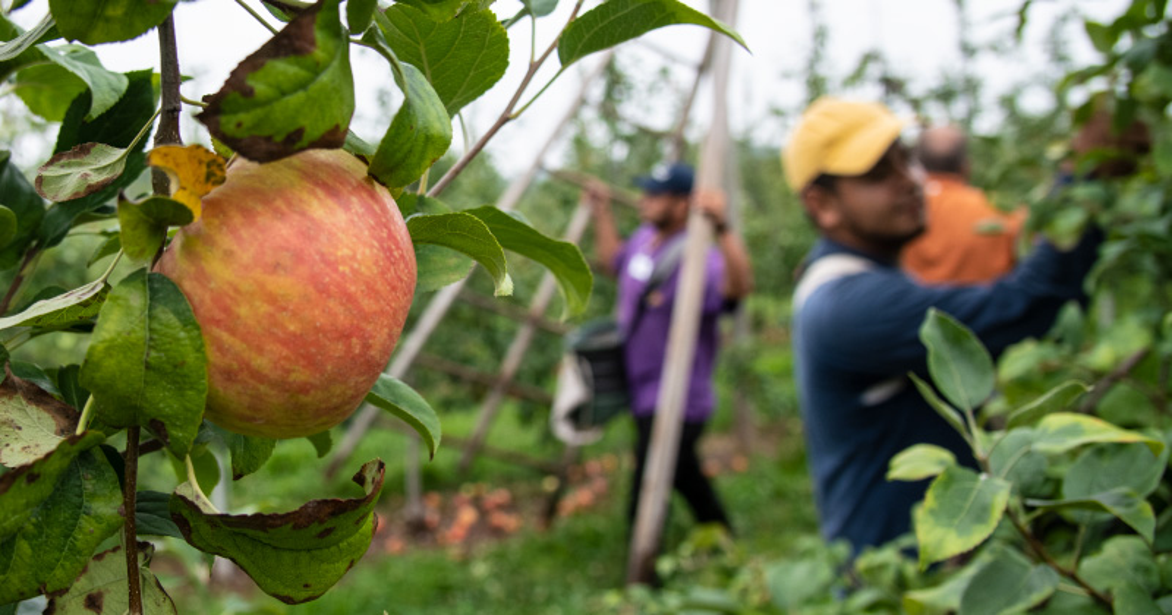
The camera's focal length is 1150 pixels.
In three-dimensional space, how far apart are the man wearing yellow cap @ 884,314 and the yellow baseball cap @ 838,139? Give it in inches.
19.0in or so.
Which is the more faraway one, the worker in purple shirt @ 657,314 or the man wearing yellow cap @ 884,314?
That would be the worker in purple shirt.
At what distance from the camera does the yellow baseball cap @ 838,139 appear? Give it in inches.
The camera is 99.4in from the yellow baseball cap @ 838,139.
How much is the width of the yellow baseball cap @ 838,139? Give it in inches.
It measures about 7.2in.
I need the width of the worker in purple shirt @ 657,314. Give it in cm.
I'd estimate 47.2cm.
